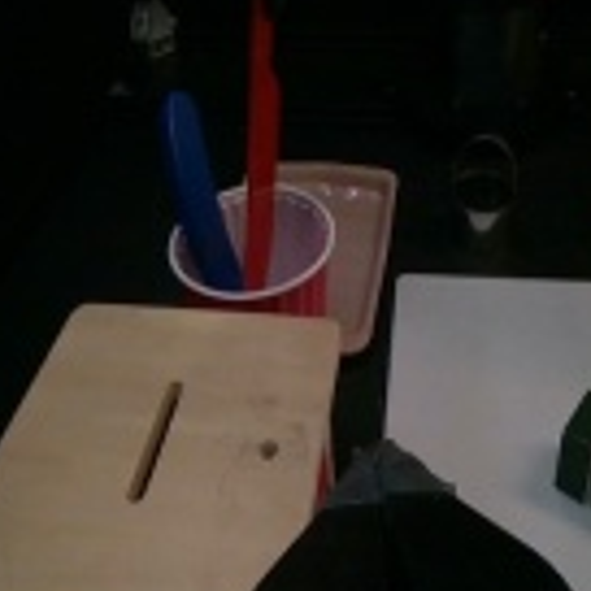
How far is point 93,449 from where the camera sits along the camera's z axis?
0.297 meters

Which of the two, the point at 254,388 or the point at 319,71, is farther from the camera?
the point at 319,71

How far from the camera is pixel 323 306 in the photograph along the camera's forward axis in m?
0.401

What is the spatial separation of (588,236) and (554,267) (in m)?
0.050

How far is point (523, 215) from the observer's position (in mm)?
572

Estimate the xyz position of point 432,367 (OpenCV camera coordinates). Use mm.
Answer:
(95, 37, 456)

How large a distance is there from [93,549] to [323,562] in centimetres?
19.2

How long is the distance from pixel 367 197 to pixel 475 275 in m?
0.126

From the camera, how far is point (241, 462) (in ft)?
0.930

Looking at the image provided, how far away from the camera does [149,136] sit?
73.9 cm

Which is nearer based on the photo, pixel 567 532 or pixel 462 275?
pixel 567 532

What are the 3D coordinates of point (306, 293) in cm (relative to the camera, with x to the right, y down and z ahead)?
(0.7, 0.0, 37.6)

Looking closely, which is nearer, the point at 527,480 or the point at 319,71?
the point at 527,480

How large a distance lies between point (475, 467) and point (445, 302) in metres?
0.130

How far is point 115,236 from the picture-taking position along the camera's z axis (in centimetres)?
61.2

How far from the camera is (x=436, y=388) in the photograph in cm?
44.2

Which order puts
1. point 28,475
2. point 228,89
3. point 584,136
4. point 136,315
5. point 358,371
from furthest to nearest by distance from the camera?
point 228,89 → point 584,136 → point 358,371 → point 136,315 → point 28,475

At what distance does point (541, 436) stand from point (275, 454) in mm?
202

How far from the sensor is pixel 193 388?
31.5cm

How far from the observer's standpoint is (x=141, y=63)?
854 mm

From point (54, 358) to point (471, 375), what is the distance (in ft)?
0.857

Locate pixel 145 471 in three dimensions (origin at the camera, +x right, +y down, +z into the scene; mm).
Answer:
(-64, 57, 292)

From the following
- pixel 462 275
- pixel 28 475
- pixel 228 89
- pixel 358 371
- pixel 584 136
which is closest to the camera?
pixel 28 475
